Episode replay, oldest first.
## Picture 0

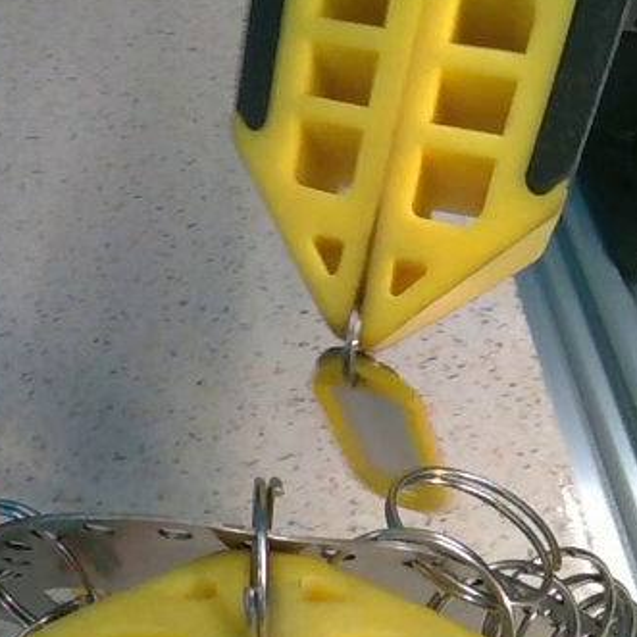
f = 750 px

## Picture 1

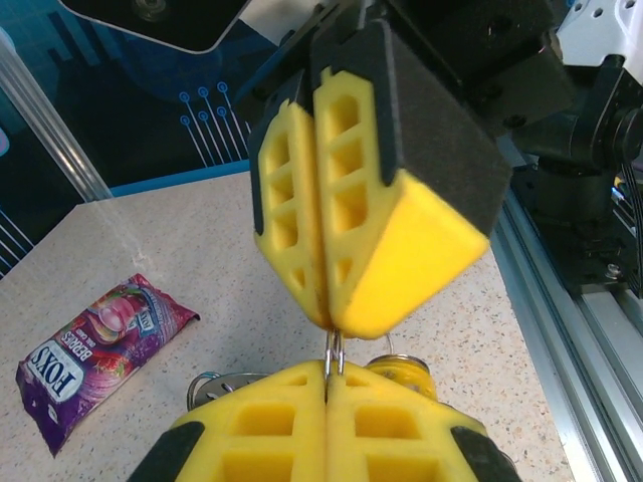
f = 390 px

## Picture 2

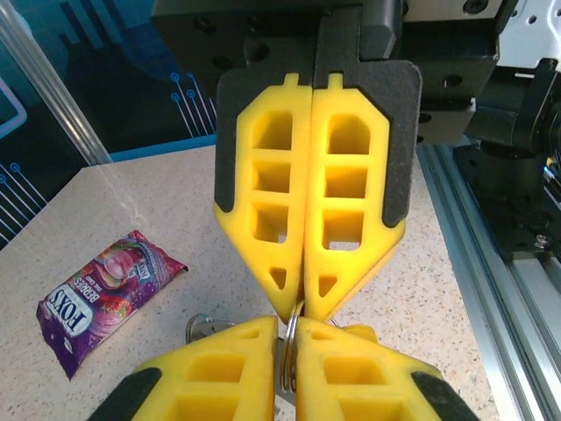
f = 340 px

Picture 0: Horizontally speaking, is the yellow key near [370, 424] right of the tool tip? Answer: yes
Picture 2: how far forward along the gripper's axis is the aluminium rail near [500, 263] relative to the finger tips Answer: 20.7 cm
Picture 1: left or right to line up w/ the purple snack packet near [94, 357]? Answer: left
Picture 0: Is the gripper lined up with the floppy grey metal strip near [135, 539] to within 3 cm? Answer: yes
